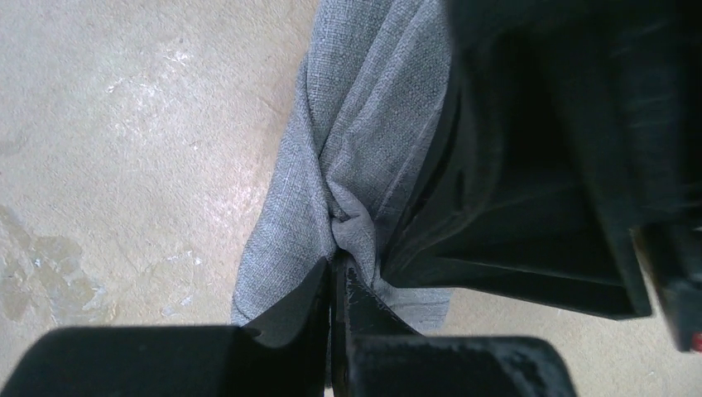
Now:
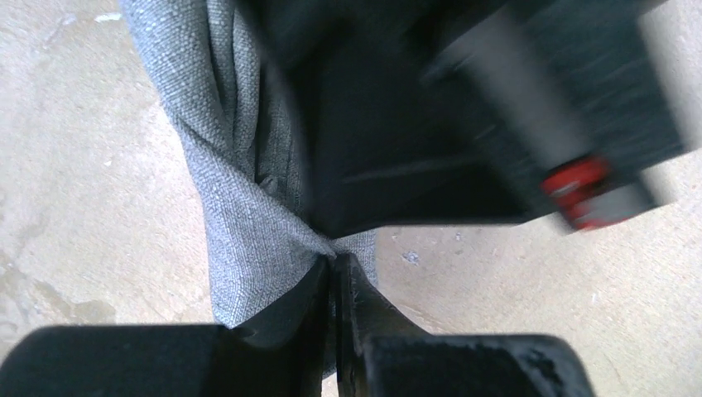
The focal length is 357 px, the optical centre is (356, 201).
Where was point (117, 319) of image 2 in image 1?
[82, 262]
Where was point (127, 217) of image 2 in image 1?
[118, 153]
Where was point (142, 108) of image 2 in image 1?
[160, 41]
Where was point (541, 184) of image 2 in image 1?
moved
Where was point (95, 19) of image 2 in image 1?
out of view
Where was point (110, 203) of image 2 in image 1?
[103, 134]
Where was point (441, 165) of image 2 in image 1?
moved
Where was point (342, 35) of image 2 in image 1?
moved
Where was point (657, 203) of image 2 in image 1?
moved
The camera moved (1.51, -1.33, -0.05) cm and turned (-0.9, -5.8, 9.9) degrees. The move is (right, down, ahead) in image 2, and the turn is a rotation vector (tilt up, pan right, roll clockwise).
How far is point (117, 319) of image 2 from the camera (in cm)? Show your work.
Same point in image 1: (82, 262)
Lens distortion: small
With the camera's turn undone = (82, 262) rotated by (0.9, 5.8, -9.9) degrees = (149, 292)
Shift in x = 149 - 117 = 32 px
Pixels from centre = 149 - 356 = -207 px
Depth = (focal length * move right - pixels from centre * move ahead) / shift = (357 * 1.51 - (-207) * (-0.05)) / 32 = (539.07 - 10.35) / 32 = 528.72 / 32 = 16.5 cm
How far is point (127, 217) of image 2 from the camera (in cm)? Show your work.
Same point in image 1: (118, 153)
Lens distortion: small
With the camera's turn undone = (118, 153) rotated by (0.9, 5.8, -9.9) degrees = (162, 187)
Shift in x = 162 - 127 = 35 px
Pixels from centre = 162 - 356 = -194 px
Depth = (focal length * move right - pixels from centre * move ahead) / shift = (357 * 1.51 - (-194) * (-0.05)) / 35 = (539.07 - 9.7) / 35 = 529.37 / 35 = 15.1 cm
